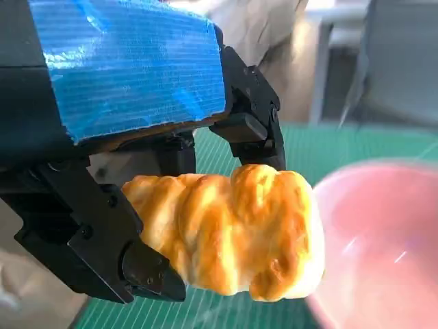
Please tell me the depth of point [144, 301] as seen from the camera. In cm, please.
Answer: 27.4 cm.
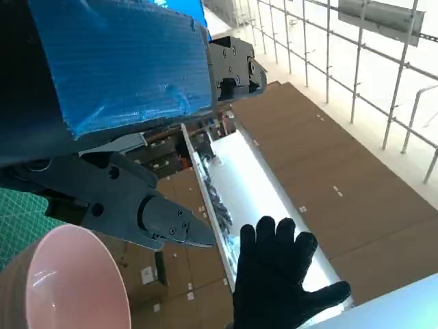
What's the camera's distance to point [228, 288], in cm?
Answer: 202.2 cm.
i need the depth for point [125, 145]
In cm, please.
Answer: 104.4 cm.
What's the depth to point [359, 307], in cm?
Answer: 95.4 cm.
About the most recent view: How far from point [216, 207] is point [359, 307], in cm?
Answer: 184.2 cm.
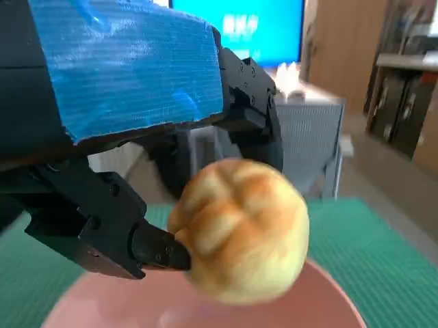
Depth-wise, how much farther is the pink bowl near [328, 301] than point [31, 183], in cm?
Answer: 13.3 cm.
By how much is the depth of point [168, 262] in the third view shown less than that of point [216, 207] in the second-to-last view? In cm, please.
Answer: 261.3 cm.
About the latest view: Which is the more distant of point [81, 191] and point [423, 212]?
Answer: Point [423, 212].
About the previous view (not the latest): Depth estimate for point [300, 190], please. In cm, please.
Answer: 228.0 cm.
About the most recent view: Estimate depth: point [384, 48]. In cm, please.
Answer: 267.1 cm.
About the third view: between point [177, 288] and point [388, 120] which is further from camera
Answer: Point [388, 120].
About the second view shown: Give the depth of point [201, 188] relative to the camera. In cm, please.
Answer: 266.6 cm.
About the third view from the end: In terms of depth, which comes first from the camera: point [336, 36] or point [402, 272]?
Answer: Point [402, 272].
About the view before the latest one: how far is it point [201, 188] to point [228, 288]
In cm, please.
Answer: 98.0 cm.
